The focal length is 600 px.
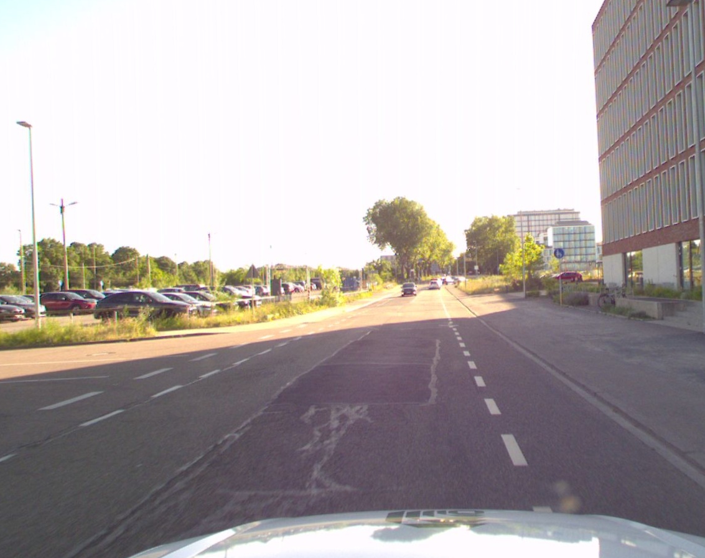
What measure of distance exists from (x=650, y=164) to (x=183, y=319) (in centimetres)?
2678

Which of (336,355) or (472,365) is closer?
(472,365)

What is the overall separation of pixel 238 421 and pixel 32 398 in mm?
5834

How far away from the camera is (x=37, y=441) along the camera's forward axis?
733 cm

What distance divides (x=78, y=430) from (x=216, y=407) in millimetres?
1606

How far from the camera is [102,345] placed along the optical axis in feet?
76.3

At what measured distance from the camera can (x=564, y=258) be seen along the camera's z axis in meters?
32.6

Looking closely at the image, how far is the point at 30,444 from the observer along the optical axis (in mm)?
7217

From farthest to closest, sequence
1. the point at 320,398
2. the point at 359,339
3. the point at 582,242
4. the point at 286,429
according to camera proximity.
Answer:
the point at 582,242 → the point at 359,339 → the point at 320,398 → the point at 286,429

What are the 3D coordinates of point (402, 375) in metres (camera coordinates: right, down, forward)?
(0.89, 1.59, 9.96)

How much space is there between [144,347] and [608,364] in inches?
619

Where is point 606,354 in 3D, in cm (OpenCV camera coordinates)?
(540, 157, 1214)

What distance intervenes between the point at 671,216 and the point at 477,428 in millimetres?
28765

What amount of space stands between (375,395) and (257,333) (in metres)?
16.4

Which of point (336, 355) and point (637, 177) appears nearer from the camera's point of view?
point (336, 355)

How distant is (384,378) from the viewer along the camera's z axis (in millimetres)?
9689

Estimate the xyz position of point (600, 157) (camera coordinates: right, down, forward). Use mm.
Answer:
(19710, -9437, 45443)

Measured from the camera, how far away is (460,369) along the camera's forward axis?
10.8 m

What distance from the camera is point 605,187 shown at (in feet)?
145

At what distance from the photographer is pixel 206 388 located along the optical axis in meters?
10.2

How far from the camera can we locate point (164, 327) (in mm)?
27546

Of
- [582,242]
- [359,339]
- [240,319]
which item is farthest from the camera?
[582,242]

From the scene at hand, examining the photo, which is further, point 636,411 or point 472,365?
point 472,365
